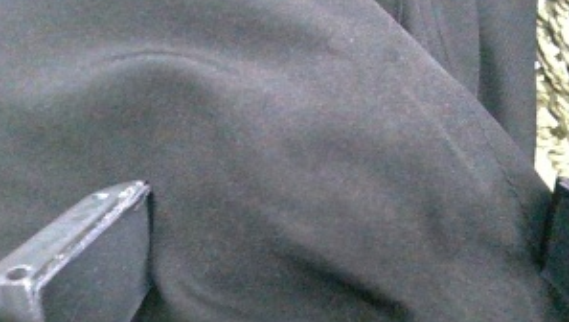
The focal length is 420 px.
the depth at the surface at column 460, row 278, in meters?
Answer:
About 0.083 m
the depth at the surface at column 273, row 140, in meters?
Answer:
About 0.088 m
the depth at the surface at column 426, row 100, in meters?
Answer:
About 0.088 m
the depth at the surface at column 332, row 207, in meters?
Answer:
About 0.086 m
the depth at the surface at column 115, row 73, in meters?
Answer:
About 0.096 m
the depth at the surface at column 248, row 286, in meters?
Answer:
About 0.087 m
